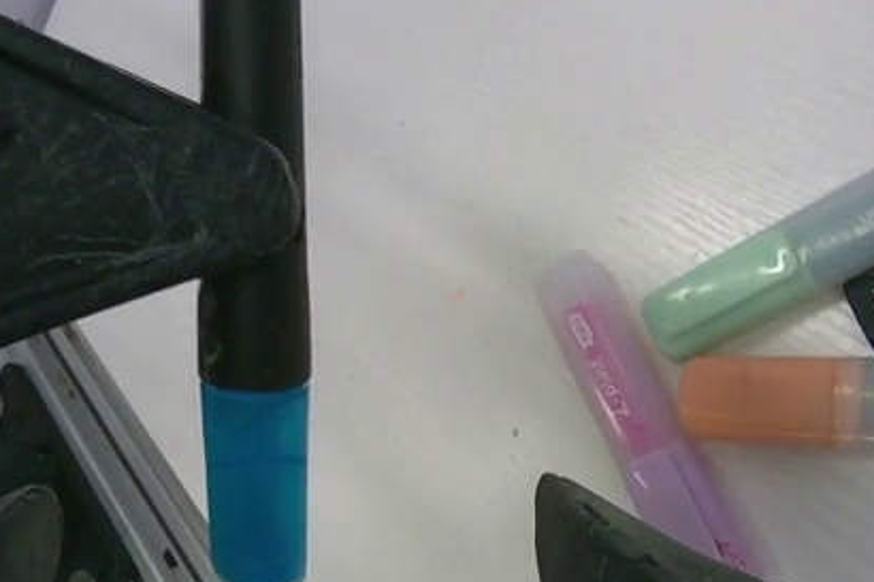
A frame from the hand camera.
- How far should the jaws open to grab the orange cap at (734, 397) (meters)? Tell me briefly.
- Best guess: 0.022 m.
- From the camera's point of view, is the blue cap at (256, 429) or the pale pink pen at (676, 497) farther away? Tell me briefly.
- The pale pink pen, by depth.
